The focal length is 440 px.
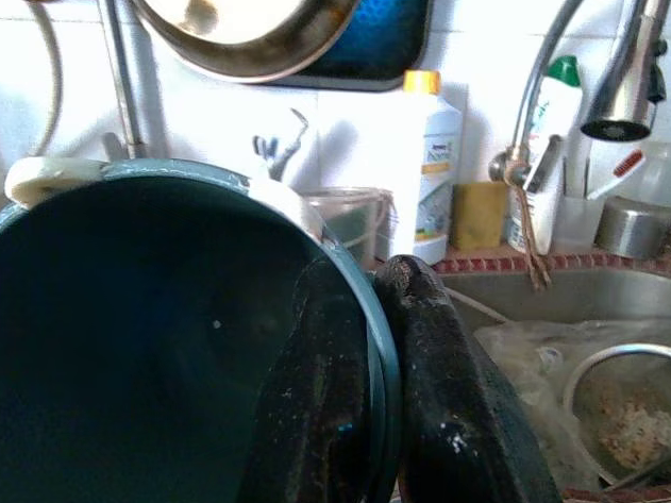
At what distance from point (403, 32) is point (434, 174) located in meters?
0.16

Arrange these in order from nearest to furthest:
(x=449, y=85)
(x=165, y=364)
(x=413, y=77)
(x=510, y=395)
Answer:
(x=510, y=395) → (x=165, y=364) → (x=413, y=77) → (x=449, y=85)

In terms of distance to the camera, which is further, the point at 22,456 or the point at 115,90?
the point at 115,90

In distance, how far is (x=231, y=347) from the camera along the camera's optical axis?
0.14 meters

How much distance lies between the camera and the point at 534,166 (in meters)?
0.52

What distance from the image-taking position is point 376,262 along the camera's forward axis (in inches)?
21.00

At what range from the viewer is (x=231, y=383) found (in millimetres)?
136

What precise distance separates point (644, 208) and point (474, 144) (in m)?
0.24

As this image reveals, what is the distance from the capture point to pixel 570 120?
20.13 inches

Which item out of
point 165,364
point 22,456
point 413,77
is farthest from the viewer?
point 413,77

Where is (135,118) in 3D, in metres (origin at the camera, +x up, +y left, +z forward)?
(0.149, 0.224, 0.478)

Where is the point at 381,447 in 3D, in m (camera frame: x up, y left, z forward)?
(-0.029, -0.007, 0.064)

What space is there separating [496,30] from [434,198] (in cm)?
22.9

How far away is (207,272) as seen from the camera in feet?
0.44

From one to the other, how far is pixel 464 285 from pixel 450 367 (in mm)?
507

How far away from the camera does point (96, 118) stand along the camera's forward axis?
1.611 feet

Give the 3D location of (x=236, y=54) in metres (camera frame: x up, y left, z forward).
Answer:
(0.201, 0.101, 0.437)

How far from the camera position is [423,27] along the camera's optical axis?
18.52 inches

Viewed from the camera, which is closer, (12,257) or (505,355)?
(12,257)

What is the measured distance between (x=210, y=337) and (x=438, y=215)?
0.41m

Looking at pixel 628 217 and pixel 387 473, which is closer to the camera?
pixel 387 473

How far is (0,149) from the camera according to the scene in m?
0.49

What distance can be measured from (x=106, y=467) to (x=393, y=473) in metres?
0.07
